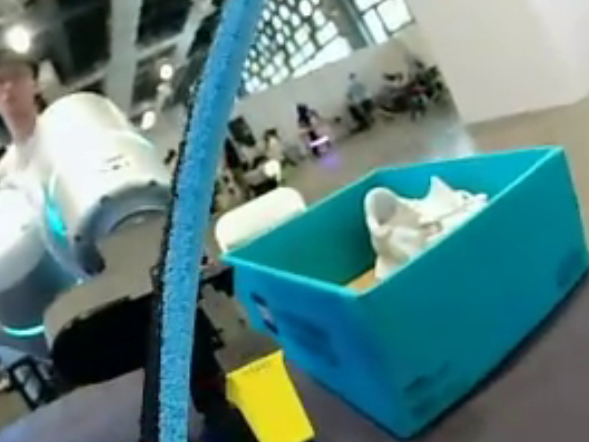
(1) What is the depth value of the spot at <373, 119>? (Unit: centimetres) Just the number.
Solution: 728.4
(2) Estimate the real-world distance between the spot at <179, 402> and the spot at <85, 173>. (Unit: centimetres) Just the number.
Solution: 27.9
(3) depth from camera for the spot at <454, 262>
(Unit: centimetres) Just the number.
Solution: 35.9
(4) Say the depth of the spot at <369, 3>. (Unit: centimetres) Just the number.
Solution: 671.9
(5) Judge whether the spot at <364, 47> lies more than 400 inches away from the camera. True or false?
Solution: false
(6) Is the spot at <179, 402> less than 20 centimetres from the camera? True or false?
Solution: true
